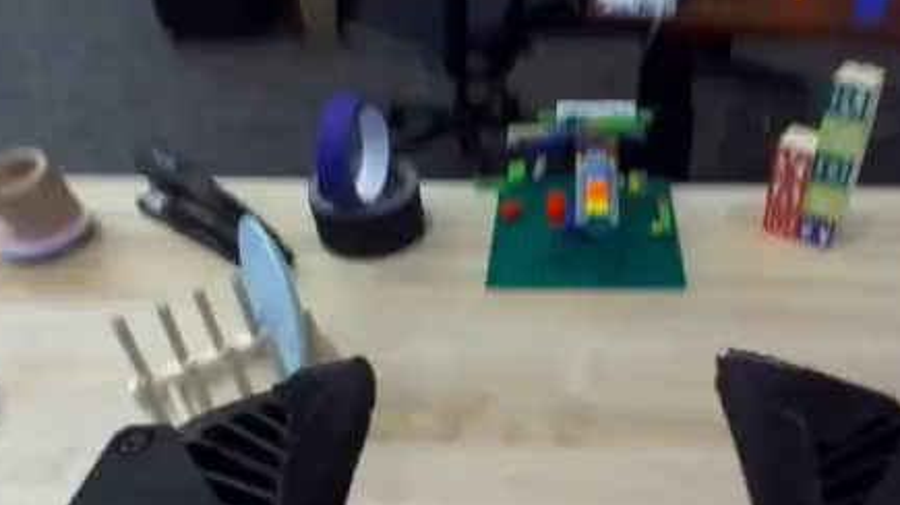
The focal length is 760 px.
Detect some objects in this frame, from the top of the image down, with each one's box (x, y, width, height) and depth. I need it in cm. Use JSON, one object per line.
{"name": "colorful lego structure", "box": [763, 62, 123, 186], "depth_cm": 62.2}
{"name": "purple tape roll", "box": [314, 93, 77, 116], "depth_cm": 58.7}
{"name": "colorful lego structure", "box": [486, 101, 199, 189], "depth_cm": 64.2}
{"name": "wooden toy block", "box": [763, 124, 54, 114], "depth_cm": 60.1}
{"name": "black stapler", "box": [134, 149, 160, 118], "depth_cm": 64.1}
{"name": "black tape roll", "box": [308, 157, 118, 100], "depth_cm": 62.1}
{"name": "green lego baseplate", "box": [486, 176, 201, 114], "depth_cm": 63.7}
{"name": "light blue plate", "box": [238, 215, 70, 162], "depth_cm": 47.4}

